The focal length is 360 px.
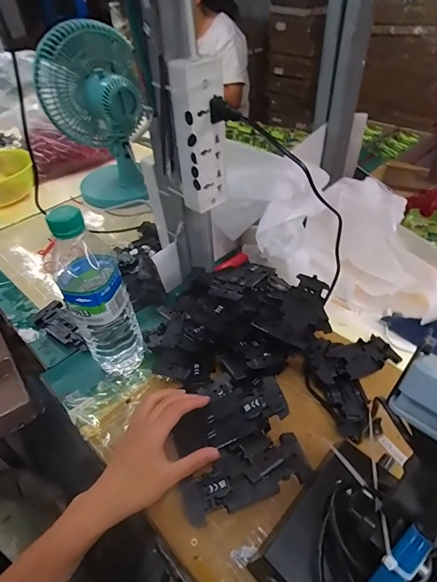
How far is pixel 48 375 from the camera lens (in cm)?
46.5

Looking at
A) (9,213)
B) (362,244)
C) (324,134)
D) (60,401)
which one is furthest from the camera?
(9,213)

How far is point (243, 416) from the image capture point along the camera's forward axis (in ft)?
1.22

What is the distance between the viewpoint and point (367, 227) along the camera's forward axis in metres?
0.53

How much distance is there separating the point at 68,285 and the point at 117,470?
7.82 inches

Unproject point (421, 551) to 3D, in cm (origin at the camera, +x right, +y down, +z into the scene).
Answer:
(11.4, 14.7, 20.1)

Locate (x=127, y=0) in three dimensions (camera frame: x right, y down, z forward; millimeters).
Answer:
(-89, -285, 352)

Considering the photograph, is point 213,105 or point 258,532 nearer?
point 258,532

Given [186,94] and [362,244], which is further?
[362,244]

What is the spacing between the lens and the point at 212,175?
43.7cm

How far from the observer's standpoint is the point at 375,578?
0.706 ft

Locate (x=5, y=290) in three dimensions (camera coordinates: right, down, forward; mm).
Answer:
(-354, -1, 597)

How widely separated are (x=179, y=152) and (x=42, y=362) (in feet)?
1.08

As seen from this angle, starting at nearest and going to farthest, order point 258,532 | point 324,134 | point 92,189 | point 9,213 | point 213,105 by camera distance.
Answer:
point 258,532
point 213,105
point 324,134
point 9,213
point 92,189

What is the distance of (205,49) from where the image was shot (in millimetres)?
1357

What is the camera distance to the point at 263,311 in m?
0.46

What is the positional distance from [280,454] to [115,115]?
0.64m

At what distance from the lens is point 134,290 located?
21.56 inches

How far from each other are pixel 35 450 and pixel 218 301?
1.06m

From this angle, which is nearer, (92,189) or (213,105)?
(213,105)

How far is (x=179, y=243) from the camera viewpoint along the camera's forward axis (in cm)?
52.9

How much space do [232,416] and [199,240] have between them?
25.6 cm

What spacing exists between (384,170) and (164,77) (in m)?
0.65
